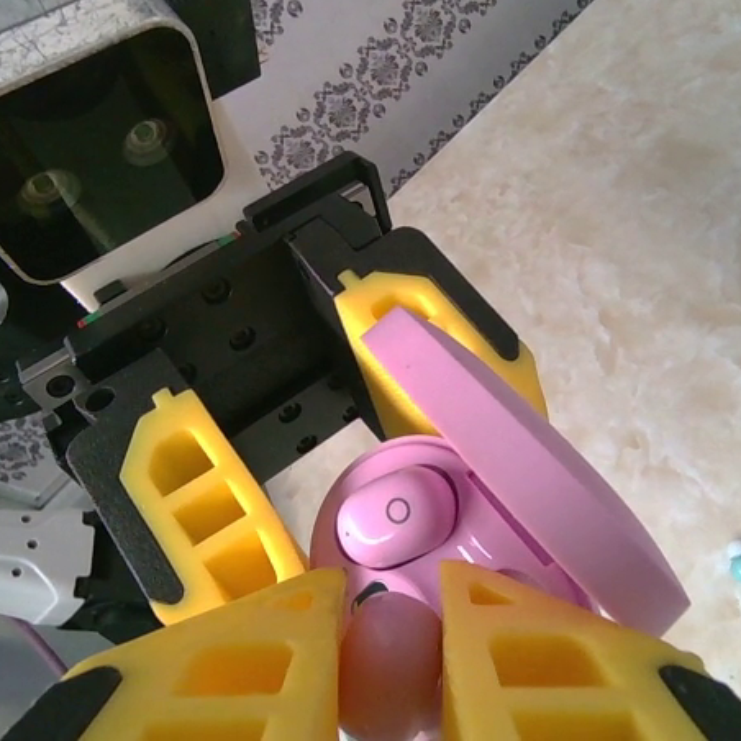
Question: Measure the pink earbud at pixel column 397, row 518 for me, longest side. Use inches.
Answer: About 0.8in

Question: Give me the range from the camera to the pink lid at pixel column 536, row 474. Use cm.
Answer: About 7.7cm

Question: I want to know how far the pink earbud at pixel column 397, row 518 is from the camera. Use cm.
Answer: About 10.7cm

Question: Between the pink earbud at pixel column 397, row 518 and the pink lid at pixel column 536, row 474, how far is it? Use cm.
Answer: About 3.6cm

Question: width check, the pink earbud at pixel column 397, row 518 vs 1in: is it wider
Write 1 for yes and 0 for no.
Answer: 0

